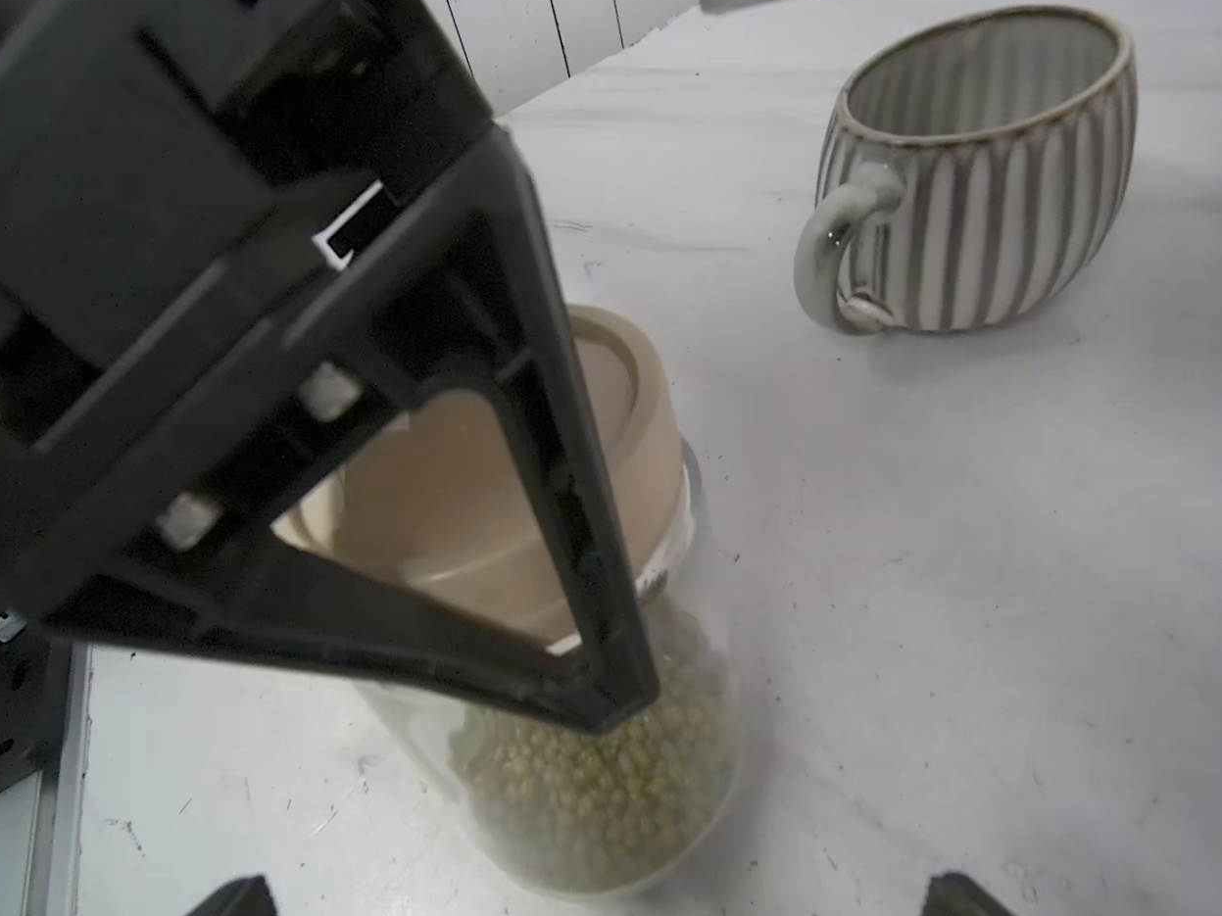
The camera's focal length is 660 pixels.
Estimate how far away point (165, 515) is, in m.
0.07
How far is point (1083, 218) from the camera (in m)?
0.21
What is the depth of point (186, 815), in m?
0.23
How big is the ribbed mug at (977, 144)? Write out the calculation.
Actual span: about 11.3 cm
Opposite edges: (955, 332), (993, 11)
Apparent span = sqrt((993 - 955)^2 + (332 - 11)^2) = 323 px
